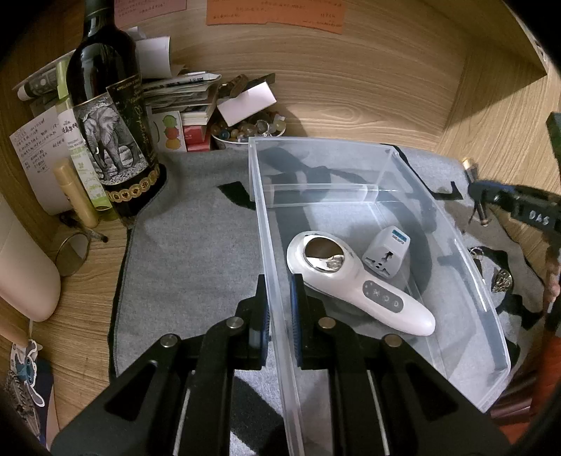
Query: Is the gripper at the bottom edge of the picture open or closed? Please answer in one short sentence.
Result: The gripper is open.
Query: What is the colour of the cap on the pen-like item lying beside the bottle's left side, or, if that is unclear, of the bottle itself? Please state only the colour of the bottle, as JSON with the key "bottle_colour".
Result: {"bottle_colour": "black"}
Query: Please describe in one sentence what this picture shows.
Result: A robot gripper is positioned over a clear plastic container holding two white objects, which rests on a grey and black cloth on a wooden surface among a dark bottle, papers and a bowl of small items.
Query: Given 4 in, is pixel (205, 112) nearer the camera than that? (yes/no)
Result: no
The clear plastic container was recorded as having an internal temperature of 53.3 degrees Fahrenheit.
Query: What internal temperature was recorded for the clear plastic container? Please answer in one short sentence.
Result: The recorded internal temperature was 53.3 degrees Fahrenheit.
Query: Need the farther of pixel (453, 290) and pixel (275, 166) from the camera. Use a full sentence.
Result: In terms of distance to the camera, between pixel (453, 290) and pixel (275, 166) the larger belongs to pixel (275, 166).
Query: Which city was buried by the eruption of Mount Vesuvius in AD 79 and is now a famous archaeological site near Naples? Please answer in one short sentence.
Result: The city was Pompeii.
